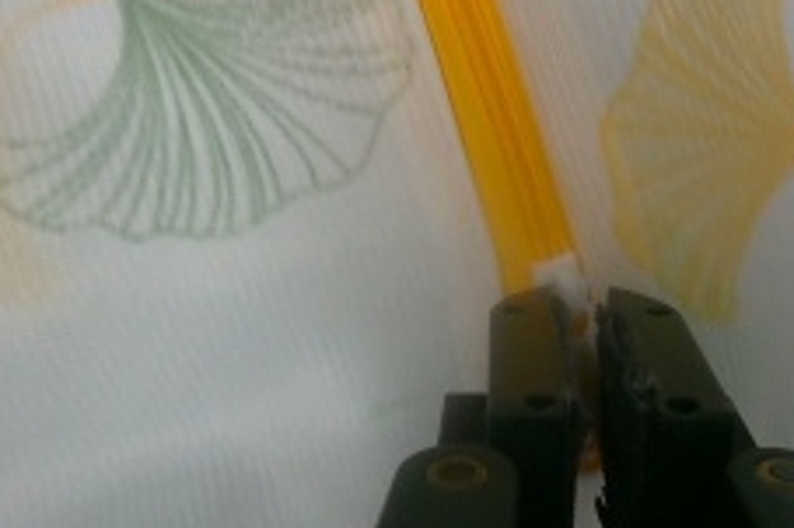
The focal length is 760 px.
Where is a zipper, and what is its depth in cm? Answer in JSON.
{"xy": [487, 113], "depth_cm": 10.1}
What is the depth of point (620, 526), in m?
0.082
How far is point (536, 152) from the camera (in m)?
0.102
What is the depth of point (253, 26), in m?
0.109
